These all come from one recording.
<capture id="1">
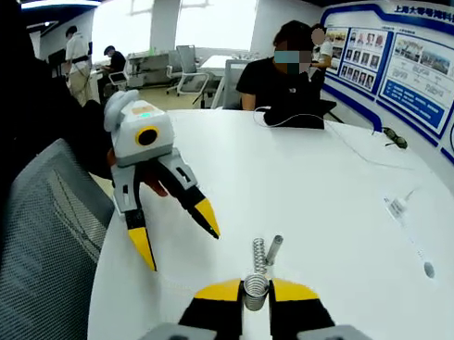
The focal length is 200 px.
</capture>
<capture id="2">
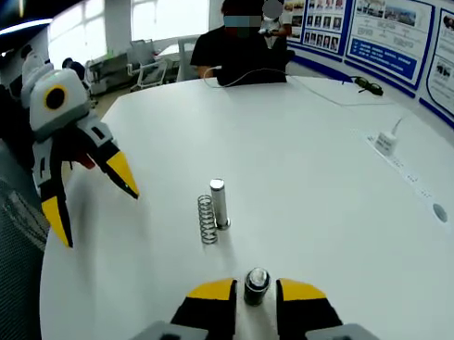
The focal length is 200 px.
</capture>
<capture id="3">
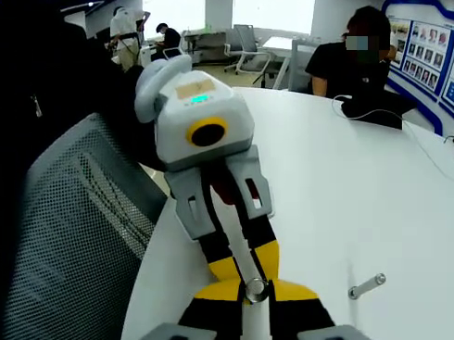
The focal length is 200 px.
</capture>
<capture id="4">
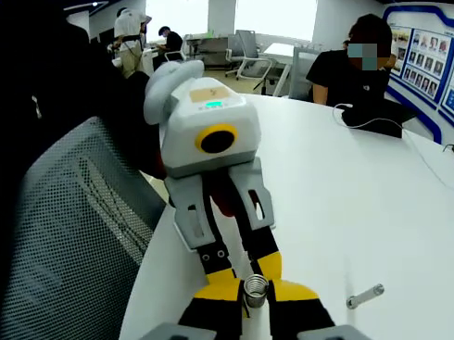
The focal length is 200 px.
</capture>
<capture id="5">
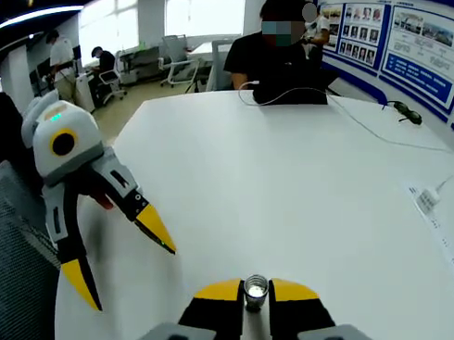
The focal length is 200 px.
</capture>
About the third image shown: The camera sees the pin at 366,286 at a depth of 13.0 cm.
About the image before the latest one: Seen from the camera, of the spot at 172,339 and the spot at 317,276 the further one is the spot at 317,276.
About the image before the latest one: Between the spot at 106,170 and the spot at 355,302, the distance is 32.8 cm.
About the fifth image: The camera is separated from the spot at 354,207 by 22.8 cm.
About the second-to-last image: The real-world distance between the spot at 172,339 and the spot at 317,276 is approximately 19.6 cm.
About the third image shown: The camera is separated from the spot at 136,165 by 24.6 cm.
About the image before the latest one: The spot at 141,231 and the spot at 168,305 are 11.5 cm apart.
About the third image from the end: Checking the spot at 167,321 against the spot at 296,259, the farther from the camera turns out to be the spot at 296,259.
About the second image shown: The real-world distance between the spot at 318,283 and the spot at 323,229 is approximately 6.1 cm.
